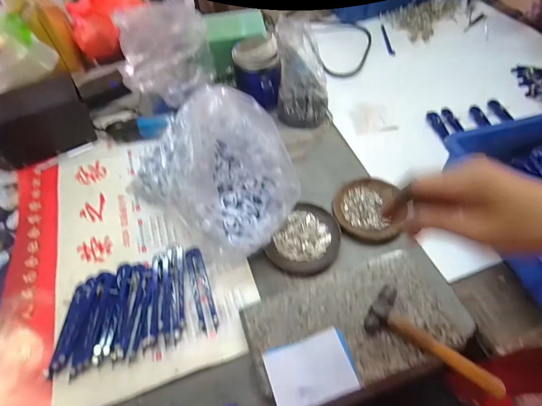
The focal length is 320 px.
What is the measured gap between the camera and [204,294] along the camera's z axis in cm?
45.2

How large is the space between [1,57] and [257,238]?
0.67m

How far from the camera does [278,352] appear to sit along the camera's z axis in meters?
0.38

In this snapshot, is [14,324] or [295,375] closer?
[295,375]

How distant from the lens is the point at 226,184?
0.50 metres

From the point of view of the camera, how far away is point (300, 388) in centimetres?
35.6

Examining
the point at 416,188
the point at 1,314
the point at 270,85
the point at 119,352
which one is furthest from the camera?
the point at 270,85

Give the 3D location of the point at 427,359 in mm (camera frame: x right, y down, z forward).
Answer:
(182, 183, 375)

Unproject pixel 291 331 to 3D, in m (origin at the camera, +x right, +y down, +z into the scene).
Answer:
(0.026, 0.159, 0.397)

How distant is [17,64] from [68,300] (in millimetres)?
535

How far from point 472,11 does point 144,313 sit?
1.06m

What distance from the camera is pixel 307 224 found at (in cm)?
50.5

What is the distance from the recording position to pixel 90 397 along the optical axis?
1.268 feet

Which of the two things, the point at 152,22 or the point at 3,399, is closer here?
the point at 3,399

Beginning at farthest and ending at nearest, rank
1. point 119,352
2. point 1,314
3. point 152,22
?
point 152,22 → point 1,314 → point 119,352

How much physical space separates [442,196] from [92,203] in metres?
0.54

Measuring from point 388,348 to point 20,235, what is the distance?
0.58m

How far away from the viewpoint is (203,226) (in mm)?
464

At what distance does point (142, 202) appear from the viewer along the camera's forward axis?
0.55m

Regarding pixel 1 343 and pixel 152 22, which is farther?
pixel 152 22

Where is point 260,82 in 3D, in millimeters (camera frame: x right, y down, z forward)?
(-18, -215, 576)

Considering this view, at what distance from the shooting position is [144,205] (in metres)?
0.55

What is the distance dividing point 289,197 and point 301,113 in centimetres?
24.6
